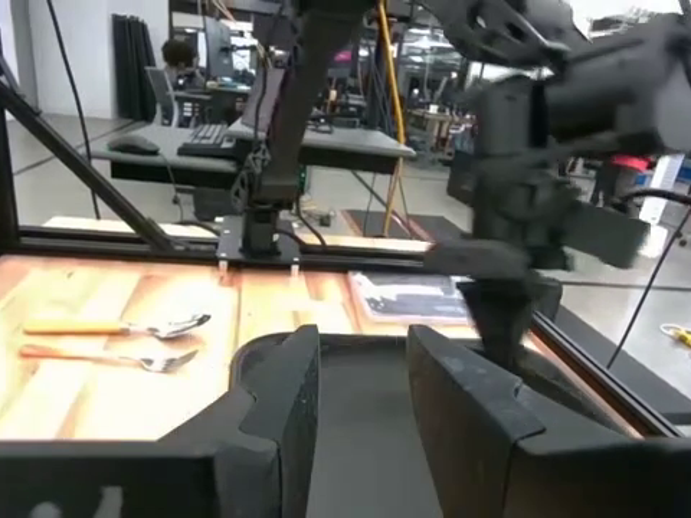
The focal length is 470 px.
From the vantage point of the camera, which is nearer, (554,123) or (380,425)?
(554,123)

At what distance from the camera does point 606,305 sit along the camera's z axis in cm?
323.8

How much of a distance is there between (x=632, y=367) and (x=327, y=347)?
8.326 ft

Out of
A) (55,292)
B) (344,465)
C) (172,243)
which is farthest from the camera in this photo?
(172,243)

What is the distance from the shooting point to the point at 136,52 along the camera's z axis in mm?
5063

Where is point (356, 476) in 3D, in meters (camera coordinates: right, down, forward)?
(0.008, 0.175, 0.372)

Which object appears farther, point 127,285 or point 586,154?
point 127,285

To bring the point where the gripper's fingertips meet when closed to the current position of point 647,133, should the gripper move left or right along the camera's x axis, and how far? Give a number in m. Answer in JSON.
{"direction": "right", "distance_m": 0.167}

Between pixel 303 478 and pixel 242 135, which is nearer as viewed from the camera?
pixel 303 478

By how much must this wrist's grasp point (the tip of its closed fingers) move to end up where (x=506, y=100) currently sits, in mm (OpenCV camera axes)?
(101, -125, 205)

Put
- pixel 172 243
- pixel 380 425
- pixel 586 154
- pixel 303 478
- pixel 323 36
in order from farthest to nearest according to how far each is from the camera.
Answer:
pixel 172 243, pixel 323 36, pixel 380 425, pixel 586 154, pixel 303 478

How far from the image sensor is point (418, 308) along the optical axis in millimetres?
662

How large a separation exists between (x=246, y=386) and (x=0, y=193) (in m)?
0.708

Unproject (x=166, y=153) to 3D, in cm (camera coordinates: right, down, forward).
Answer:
(-44.5, -26.2, 113.4)

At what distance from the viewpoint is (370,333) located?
586 mm

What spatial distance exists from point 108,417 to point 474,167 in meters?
0.358

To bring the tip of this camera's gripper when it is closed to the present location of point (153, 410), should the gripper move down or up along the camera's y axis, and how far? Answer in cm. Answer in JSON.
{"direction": "down", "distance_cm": 11.6}

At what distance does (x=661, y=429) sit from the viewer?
0.465 meters

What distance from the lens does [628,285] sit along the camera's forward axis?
3625 millimetres

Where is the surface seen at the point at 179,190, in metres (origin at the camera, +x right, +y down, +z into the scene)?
(-0.402, -0.165, 1.105)

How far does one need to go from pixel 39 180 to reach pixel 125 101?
2.056m

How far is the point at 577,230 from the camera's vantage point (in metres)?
0.321

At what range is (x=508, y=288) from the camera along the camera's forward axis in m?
0.344

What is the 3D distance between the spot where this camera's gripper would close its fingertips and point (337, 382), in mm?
391

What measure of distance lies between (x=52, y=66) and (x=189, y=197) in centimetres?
518.4

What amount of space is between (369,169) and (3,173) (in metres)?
0.808

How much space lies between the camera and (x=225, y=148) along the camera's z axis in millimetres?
1138
